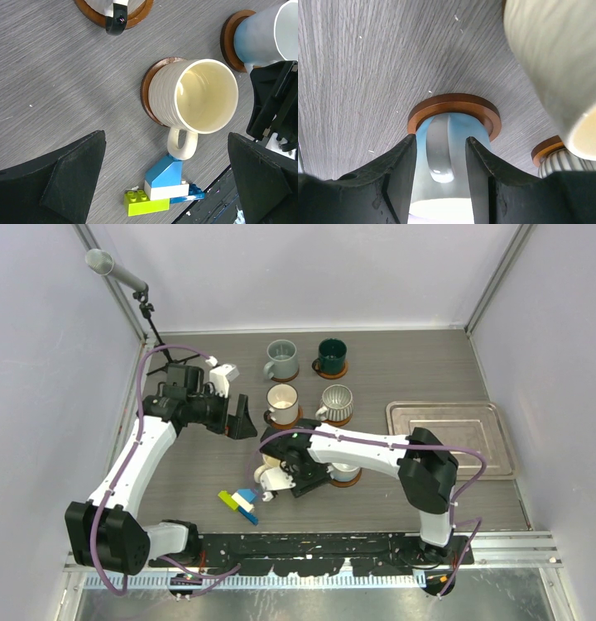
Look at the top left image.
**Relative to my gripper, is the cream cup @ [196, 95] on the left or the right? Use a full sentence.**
Relative to the gripper, the cream cup @ [196, 95] is on the right.

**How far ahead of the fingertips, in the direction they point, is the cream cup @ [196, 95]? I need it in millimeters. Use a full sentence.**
The forward distance from the fingertips along the gripper's axis to the cream cup @ [196, 95] is 148 millimetres.

